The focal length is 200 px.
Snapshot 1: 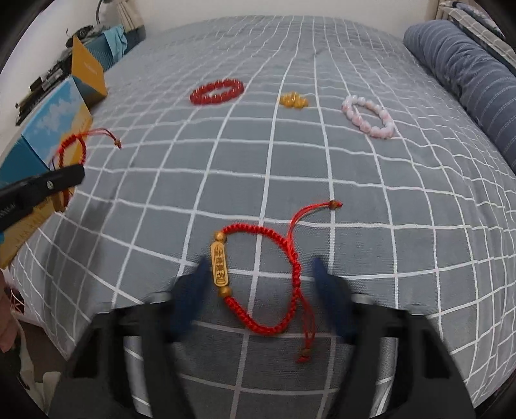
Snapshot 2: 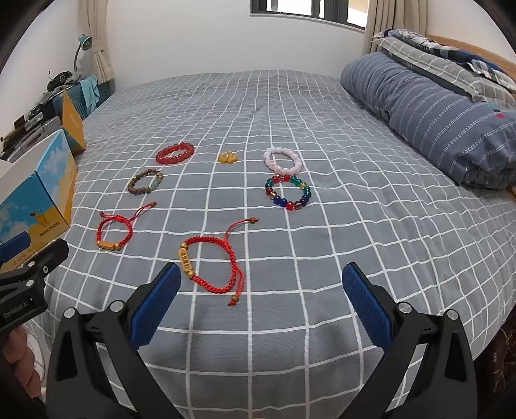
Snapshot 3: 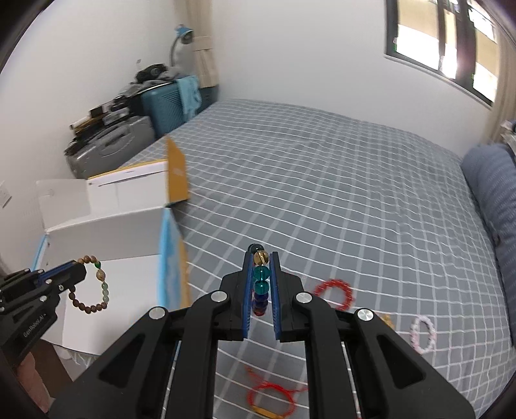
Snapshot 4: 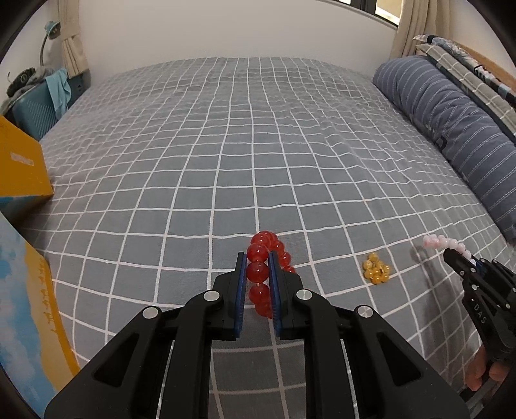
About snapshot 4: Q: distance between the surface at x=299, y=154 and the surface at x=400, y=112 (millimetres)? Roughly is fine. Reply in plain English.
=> Roughly 672 mm in a straight line.
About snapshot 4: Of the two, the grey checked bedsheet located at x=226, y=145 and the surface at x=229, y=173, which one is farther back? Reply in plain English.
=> The grey checked bedsheet located at x=226, y=145 is the more distant one.
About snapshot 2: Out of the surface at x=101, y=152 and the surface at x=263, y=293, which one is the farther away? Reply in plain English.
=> The farther one is the surface at x=101, y=152.
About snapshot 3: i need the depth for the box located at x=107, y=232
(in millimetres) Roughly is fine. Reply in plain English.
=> Its depth is about 285 mm.
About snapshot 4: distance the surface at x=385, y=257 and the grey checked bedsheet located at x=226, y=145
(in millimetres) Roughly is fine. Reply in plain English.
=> About 285 mm apart.
